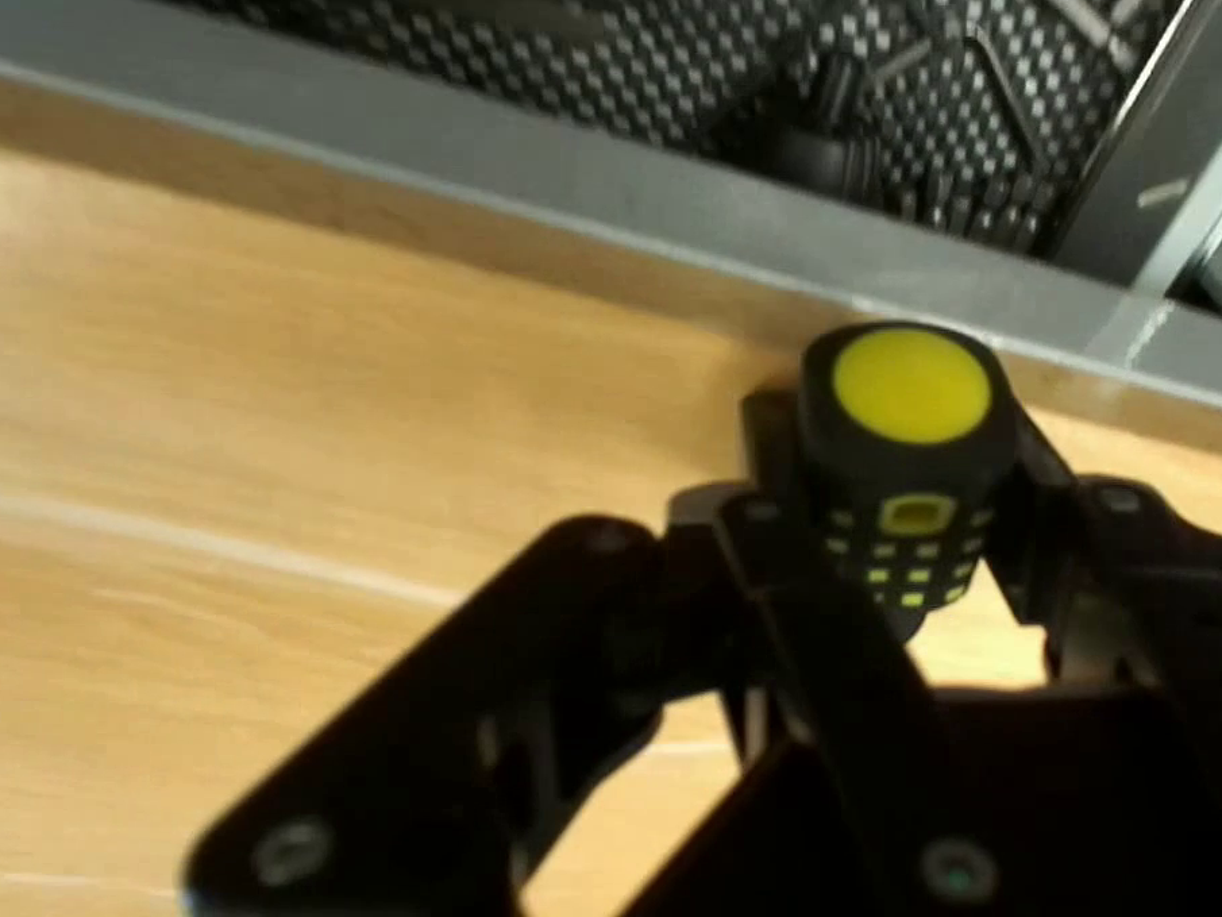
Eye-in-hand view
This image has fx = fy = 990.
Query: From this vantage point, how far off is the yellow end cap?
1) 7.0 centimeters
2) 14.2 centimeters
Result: 2
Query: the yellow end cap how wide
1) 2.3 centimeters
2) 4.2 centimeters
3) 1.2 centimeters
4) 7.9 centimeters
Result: 1
